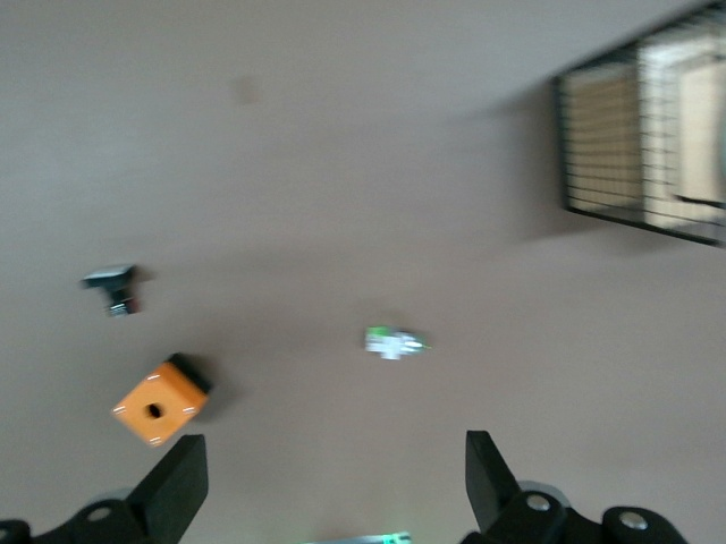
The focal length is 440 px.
(1) What's the depth to the point at (x=487, y=333), in cm? Reply in plain English.
Solution: The point at (x=487, y=333) lies at roughly 57 centimetres from the camera.
(2) What's the depth of the point at (x=241, y=324) in this frame, in cm? Reply in plain English.
Solution: In this image, the depth of the point at (x=241, y=324) is roughly 57 centimetres.
(3) Which is the closer of the two, the point at (x=402, y=42) or the point at (x=678, y=161)? Reply in plain English.
Solution: In the comparison between the point at (x=402, y=42) and the point at (x=678, y=161), the closer to the camera is the point at (x=678, y=161).
(4) Pick the nearer of the point at (x=617, y=102) and the point at (x=577, y=411). Reply in plain English.
Solution: The nearer to the camera, of the point at (x=617, y=102) and the point at (x=577, y=411), is the point at (x=617, y=102).
(5) Could you work out the distance between the point at (x=355, y=402) and the point at (x=617, y=102), in cm? Reply in plain English.
Solution: The 3D distance between the point at (x=355, y=402) and the point at (x=617, y=102) comes to 47 centimetres.
(6) Tell me how far into the scene the point at (x=355, y=402) sits, measured from the camera. (Unit: cm) Reply in plain English.
Solution: The depth of the point at (x=355, y=402) is 60 centimetres.
